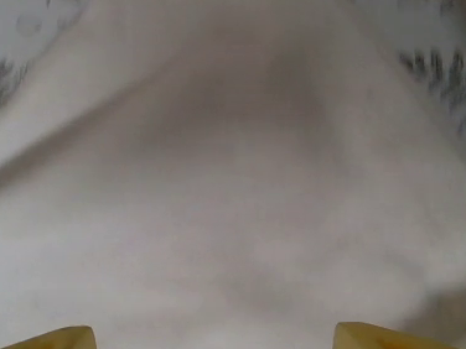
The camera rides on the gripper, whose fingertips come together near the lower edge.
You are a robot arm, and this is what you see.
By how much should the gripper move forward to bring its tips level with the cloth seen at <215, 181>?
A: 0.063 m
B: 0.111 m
A
